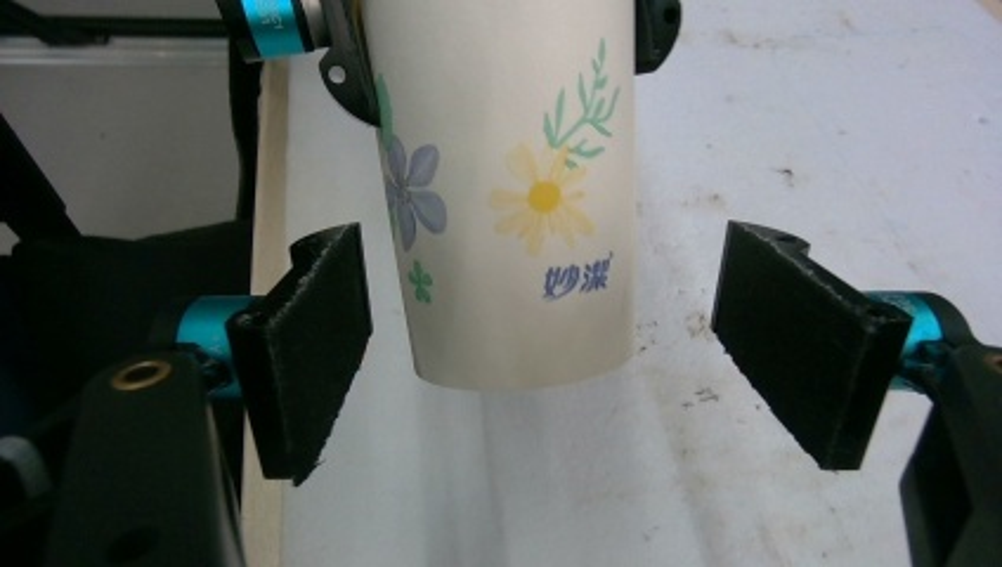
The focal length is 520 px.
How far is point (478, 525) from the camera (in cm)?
17.4
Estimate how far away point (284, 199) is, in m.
0.24
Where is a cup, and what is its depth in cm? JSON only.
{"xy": [509, 201], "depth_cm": 8.5}
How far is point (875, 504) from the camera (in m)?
0.19
